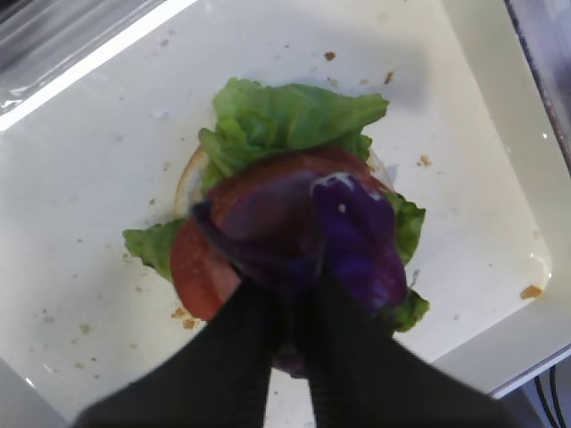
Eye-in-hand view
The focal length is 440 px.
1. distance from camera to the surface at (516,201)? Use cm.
19.9 cm.
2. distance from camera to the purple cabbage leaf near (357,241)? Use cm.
11.0 cm.
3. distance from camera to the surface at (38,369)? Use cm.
19.2 cm.
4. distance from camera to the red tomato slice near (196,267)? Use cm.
14.9 cm.
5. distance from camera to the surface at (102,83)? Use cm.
16.1 cm.
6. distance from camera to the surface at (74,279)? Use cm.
18.2 cm.
